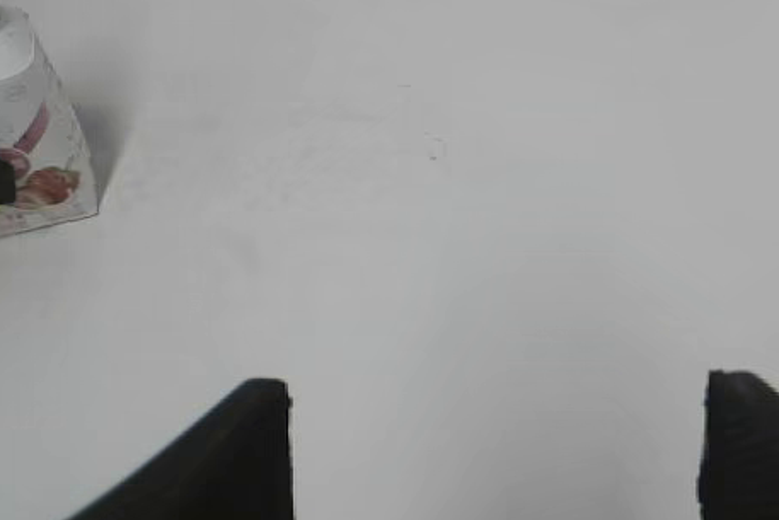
### how much distance between gripper fingers and the bottle at (x=21, y=123)
A. 583 mm
B. 878 mm
C. 387 mm
D. 257 mm
C

